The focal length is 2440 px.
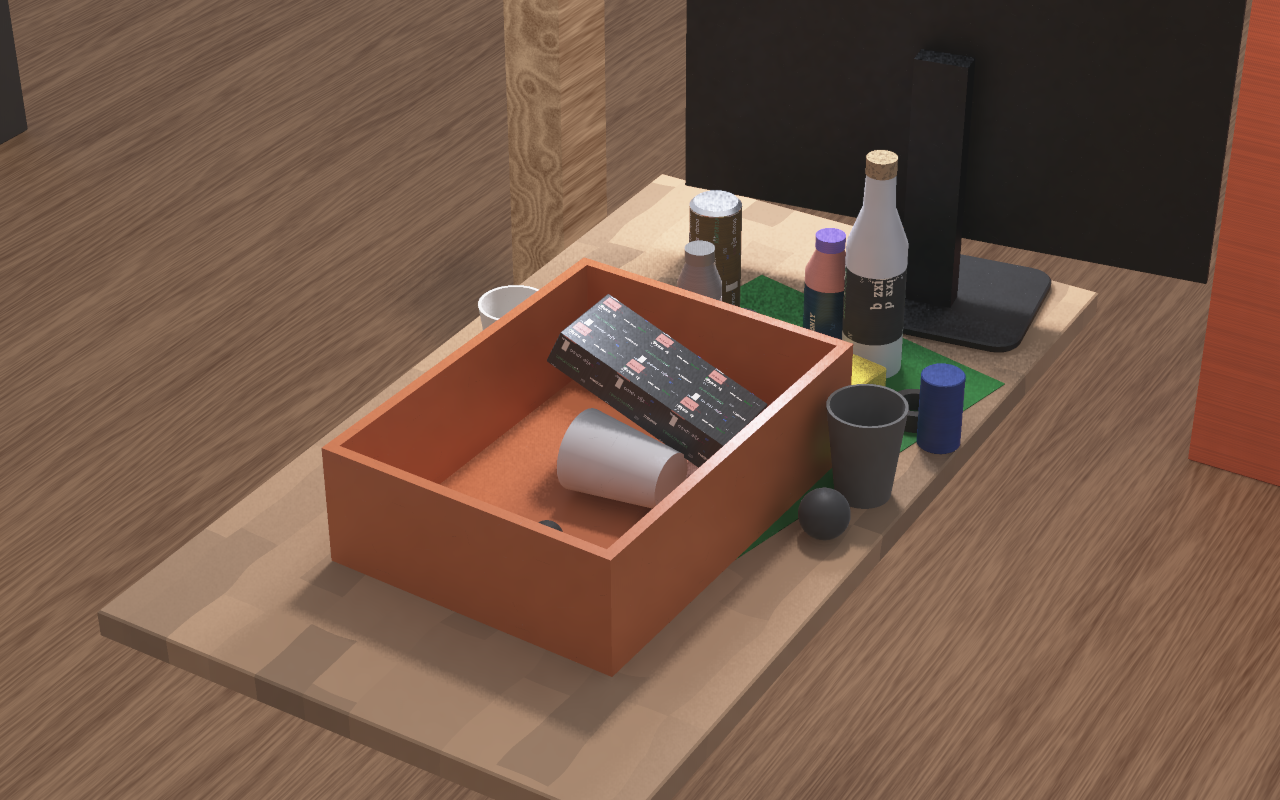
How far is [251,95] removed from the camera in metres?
5.067

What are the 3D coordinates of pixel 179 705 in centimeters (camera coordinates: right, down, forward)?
(-64.2, 42.6, 340.9)

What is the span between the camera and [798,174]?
2539mm

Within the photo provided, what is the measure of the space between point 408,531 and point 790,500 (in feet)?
1.195

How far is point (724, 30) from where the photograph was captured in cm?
248.7

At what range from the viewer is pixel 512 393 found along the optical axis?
232.5 cm

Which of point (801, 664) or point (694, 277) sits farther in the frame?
point (801, 664)

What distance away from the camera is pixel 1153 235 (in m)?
2.415

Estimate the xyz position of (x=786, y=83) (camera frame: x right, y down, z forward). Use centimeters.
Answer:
(14.9, -32.3, 249.0)

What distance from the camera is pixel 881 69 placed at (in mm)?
2440

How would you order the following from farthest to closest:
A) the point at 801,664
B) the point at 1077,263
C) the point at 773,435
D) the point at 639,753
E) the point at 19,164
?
the point at 19,164, the point at 1077,263, the point at 801,664, the point at 773,435, the point at 639,753

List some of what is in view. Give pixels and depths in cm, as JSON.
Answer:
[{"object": "bottle", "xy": [876, 269], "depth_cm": 235.1}]

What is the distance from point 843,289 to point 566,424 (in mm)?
310

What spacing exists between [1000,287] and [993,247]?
198.2cm

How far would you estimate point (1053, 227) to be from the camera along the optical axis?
2.454 meters

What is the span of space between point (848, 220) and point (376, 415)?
2.554 meters

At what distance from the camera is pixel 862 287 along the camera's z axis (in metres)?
2.366

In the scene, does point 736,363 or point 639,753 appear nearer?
point 639,753
